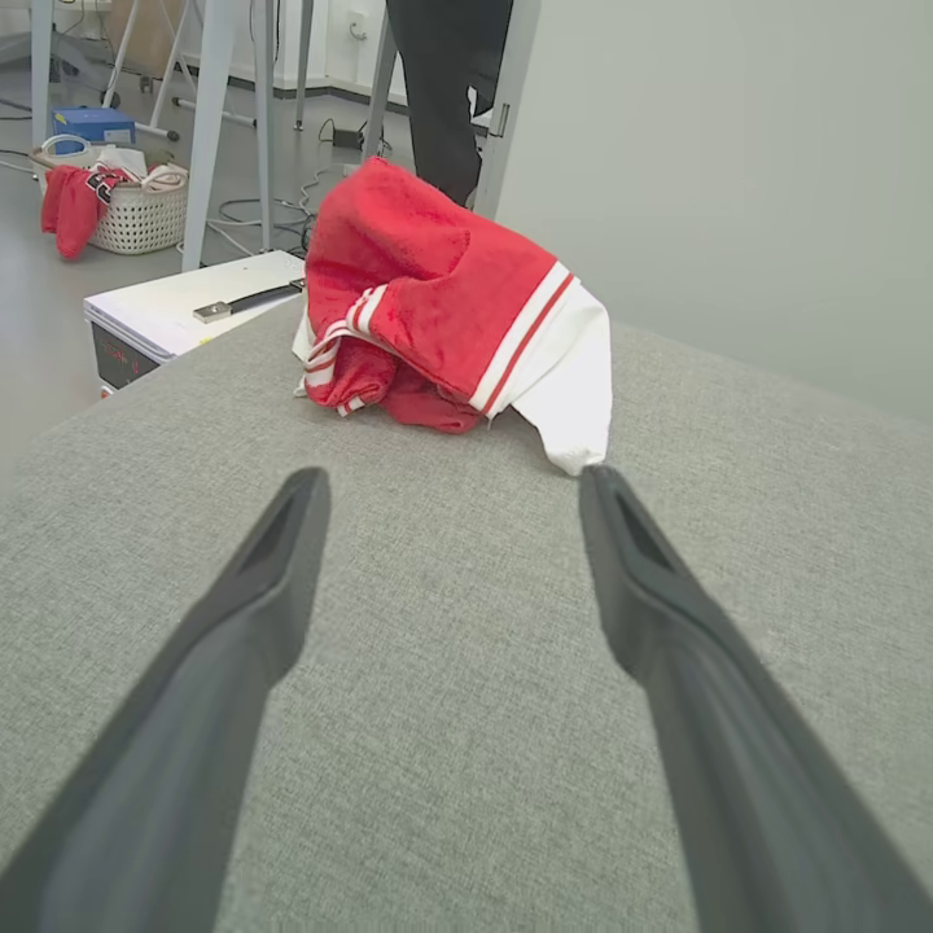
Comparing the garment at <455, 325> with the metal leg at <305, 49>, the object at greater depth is the metal leg.
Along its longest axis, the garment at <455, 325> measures 0.2 meters.
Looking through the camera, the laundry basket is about 1.2 meters away.
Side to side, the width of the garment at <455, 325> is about 0.1 meters.
